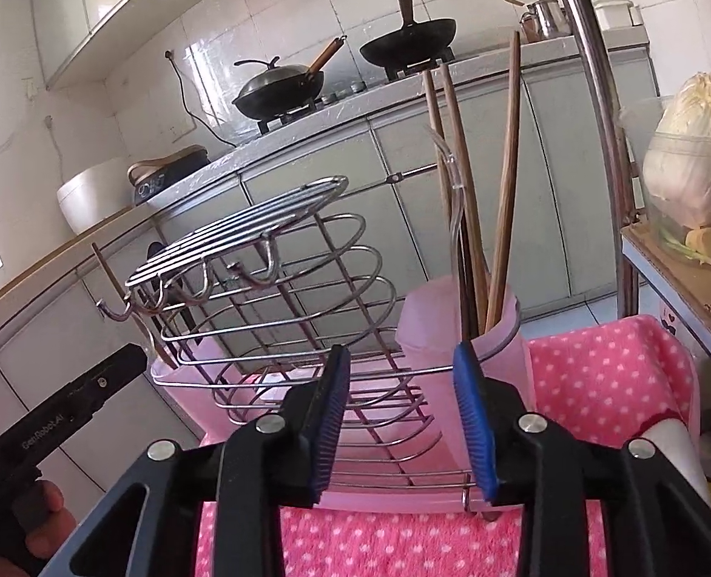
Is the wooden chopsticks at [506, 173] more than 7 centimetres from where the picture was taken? yes
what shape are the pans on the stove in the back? they're round and bowl-like.
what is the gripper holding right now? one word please nothing
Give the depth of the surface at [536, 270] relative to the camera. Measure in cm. about 96.1 centimetres
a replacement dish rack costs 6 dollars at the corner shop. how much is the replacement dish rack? 6 dollars
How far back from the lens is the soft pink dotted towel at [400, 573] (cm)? about 20.9 centimetres
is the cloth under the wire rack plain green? no, it's pink with pale dots.
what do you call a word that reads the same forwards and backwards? it's called a palindrome.
